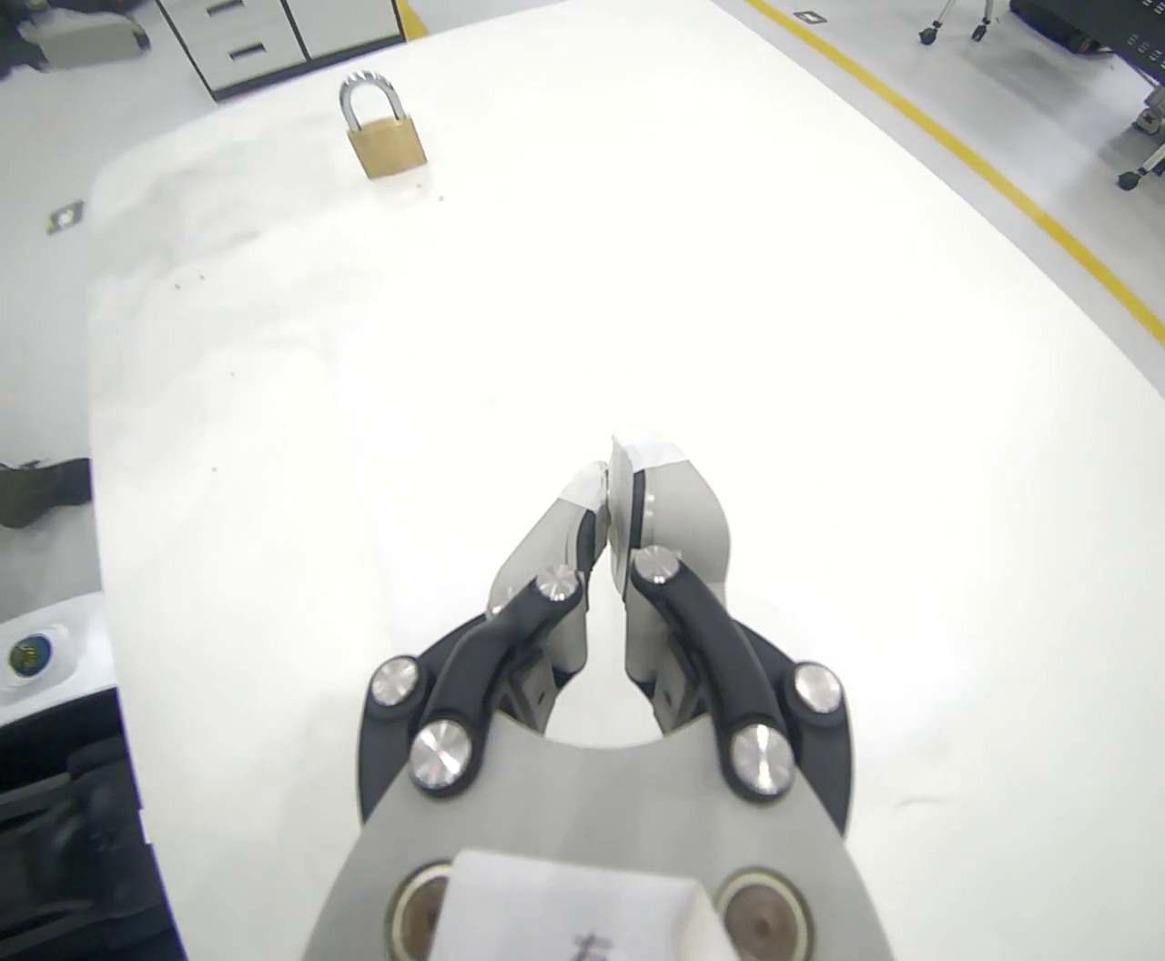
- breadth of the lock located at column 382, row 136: 0.043 metres
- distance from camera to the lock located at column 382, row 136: 0.290 metres
